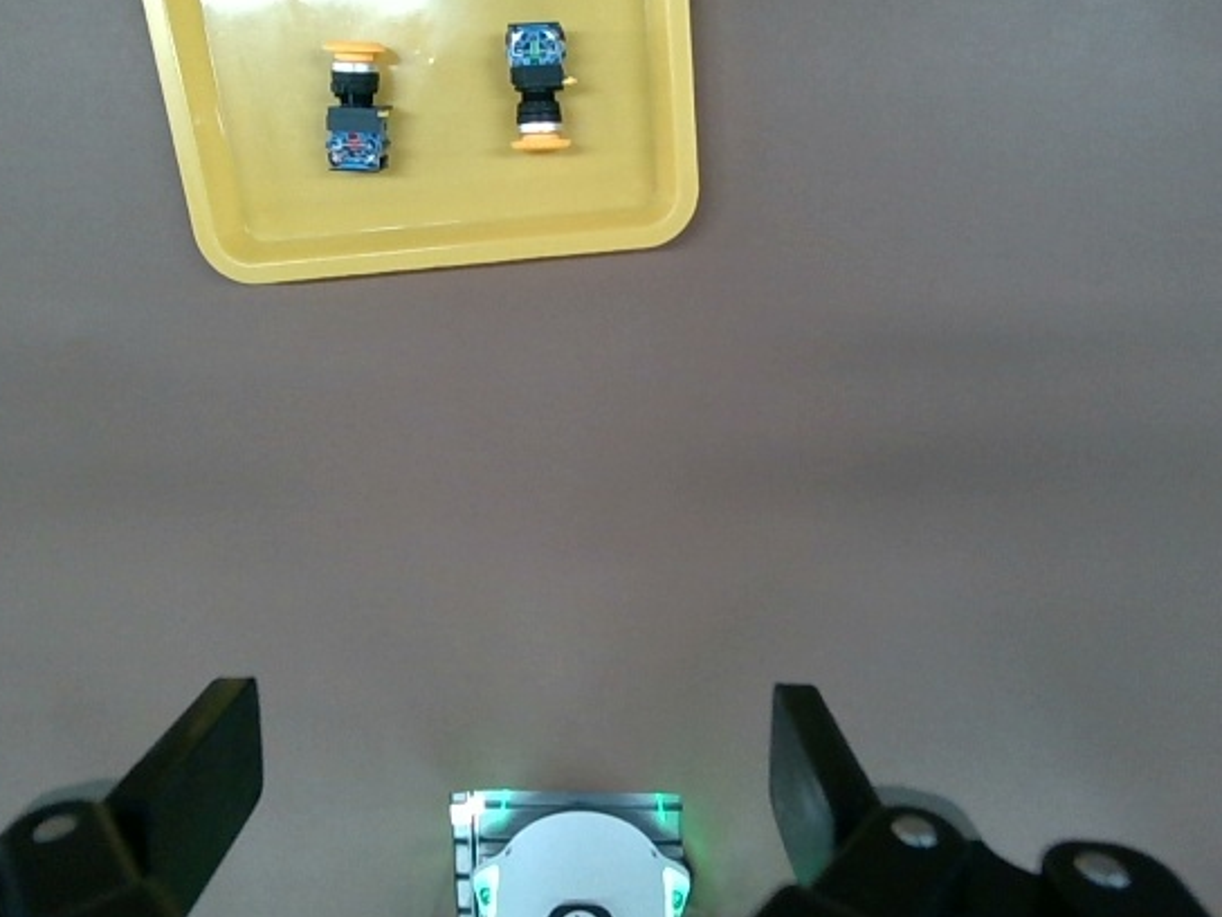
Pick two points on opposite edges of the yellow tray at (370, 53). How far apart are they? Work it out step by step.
Real span ≈ 33.6 cm
Edge pixels: (157, 65), (689, 36)
Span in pixels = sqrt((689 - 157)^2 + (65 - 36)^2) = 533 px
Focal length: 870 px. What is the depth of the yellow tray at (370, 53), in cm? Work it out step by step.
Distance = focal length * real span / span in pixels = 870 * 33.6 / 533 = 54.8 cm
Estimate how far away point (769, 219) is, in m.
0.594
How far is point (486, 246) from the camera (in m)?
0.582
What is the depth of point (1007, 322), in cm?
61.3
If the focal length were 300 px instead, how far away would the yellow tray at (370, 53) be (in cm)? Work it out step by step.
Distance = focal length * real span / span in pixels = 300 * 33.6 / 533 = 18.9 cm
